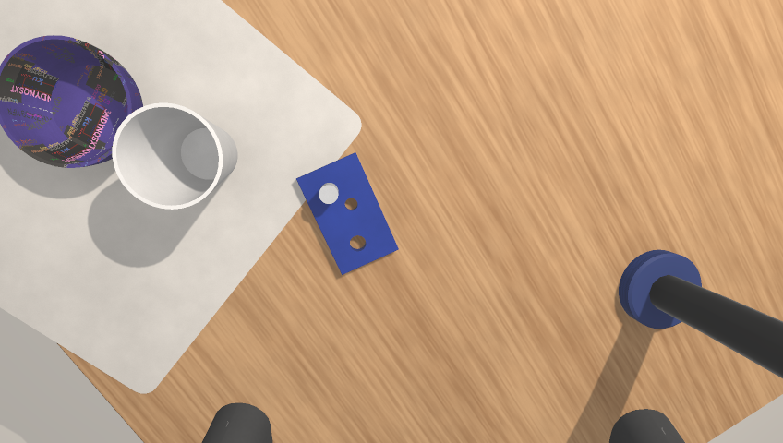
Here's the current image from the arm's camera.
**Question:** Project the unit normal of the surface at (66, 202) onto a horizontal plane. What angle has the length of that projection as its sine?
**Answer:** 0 degrees

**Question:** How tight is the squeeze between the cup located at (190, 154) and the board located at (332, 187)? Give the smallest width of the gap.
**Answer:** 6.0 centimeters

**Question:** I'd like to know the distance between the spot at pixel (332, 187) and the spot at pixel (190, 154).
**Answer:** 14.8 centimeters

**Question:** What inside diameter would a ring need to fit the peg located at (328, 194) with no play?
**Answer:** 1.9 centimeters

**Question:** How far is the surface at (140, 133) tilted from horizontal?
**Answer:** 83 degrees

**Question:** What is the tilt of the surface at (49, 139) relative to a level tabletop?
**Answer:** 70 degrees

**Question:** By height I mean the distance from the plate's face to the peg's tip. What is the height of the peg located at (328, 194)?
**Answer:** 2.7 centimeters

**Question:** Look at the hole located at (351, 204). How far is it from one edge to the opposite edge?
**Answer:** 1.4 centimeters

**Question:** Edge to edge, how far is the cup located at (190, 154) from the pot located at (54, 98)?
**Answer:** 2.2 centimeters

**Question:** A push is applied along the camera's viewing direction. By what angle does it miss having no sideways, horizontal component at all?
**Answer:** 11 degrees

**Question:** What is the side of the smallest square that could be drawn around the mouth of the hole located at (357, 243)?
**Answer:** 1.7 centimeters

